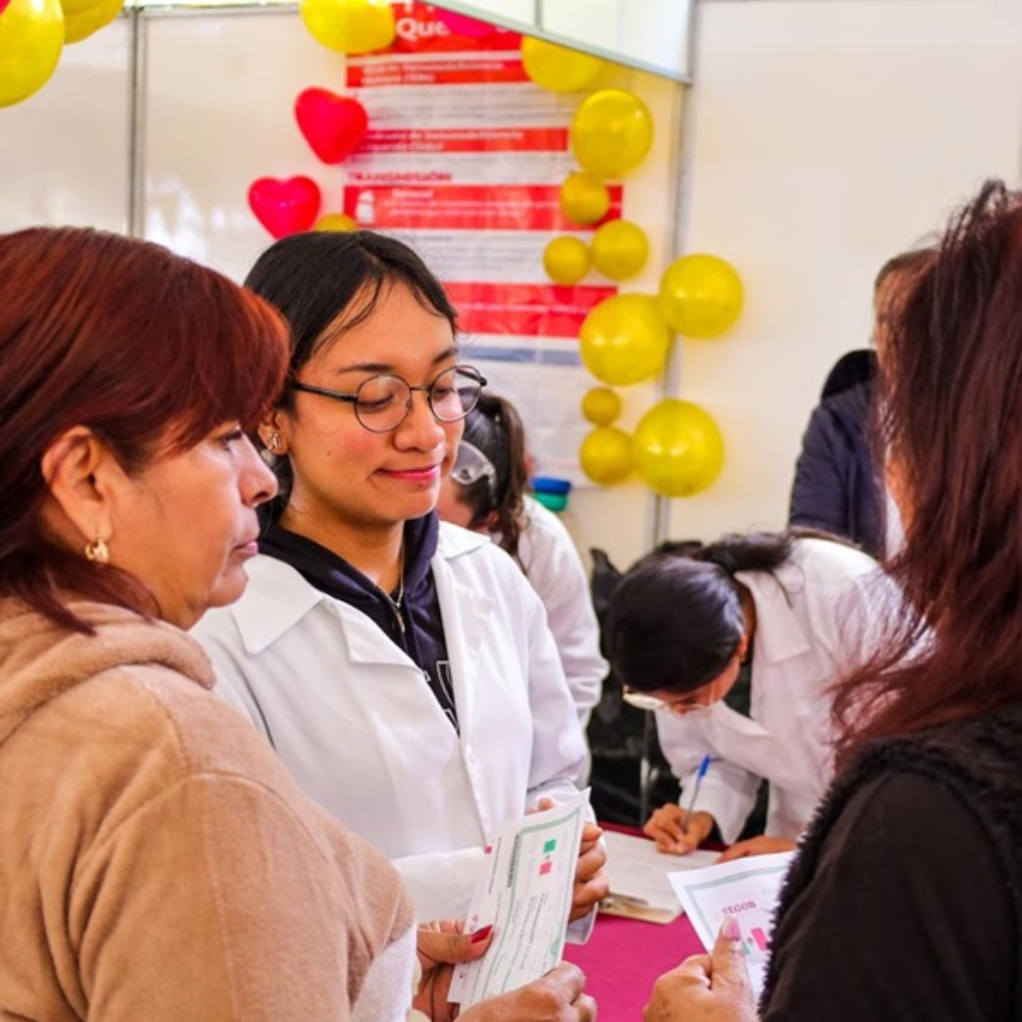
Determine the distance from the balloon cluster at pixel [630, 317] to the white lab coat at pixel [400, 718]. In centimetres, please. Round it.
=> 199 cm
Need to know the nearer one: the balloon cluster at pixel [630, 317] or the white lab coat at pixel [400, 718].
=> The white lab coat
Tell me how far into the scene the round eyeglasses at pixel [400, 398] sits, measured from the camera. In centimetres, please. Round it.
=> 181 cm
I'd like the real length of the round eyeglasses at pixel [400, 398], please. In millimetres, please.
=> 153 mm
